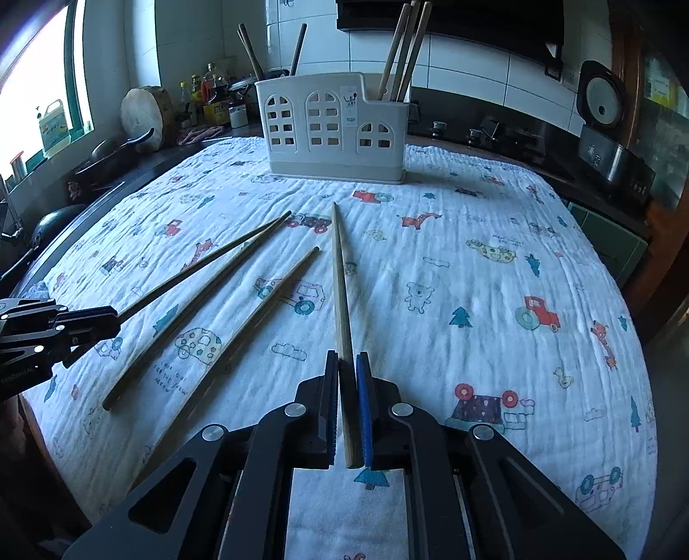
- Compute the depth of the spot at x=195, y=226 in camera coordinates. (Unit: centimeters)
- Close to 25.8 centimeters.
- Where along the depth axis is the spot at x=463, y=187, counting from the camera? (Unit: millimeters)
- 314 millimeters from the camera.
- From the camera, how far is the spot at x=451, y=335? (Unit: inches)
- The camera is 6.1 inches from the spot at x=451, y=335.
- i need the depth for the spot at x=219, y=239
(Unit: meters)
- That's 0.236 meters.
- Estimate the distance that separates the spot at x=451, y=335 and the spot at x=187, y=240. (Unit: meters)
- 0.259 meters or so.
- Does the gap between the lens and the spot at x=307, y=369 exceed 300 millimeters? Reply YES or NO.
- NO
